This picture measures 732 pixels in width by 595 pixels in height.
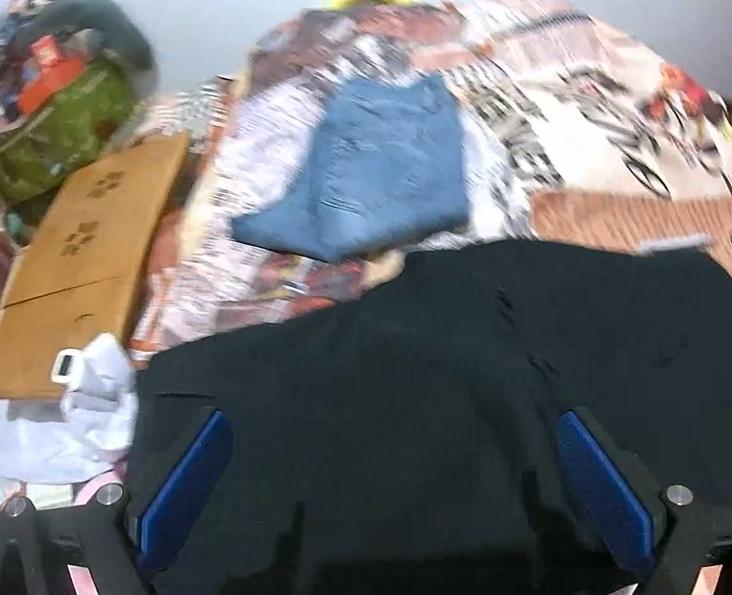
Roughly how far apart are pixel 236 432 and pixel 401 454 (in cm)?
11.3

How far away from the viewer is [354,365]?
9.51 inches

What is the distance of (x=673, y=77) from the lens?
398mm

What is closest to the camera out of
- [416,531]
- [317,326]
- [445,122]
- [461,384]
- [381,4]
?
[416,531]

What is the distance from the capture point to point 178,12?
1065 mm

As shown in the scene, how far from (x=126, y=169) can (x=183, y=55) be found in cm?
98.8

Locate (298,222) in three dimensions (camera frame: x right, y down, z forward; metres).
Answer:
(-0.070, -0.077, 0.396)

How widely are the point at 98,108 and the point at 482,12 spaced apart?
1.291 metres

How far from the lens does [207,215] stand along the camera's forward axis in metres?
0.428

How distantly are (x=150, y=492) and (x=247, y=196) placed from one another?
1.402ft

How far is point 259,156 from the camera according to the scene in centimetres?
47.9

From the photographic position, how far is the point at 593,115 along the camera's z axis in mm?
356

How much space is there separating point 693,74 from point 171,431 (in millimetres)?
2395

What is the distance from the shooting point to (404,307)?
26.3 cm

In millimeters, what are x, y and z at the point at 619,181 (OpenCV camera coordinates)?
(247, -115, 316)

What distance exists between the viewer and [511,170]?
34.5 cm

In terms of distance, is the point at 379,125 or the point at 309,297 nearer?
the point at 309,297

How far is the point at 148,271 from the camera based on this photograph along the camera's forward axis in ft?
1.592

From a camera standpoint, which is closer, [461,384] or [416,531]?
[416,531]

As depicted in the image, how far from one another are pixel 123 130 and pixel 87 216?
40.4cm

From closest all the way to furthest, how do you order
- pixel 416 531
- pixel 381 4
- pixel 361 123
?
pixel 416 531, pixel 361 123, pixel 381 4

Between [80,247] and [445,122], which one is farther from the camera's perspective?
[80,247]

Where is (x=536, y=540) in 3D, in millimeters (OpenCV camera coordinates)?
(70, 103, 131)
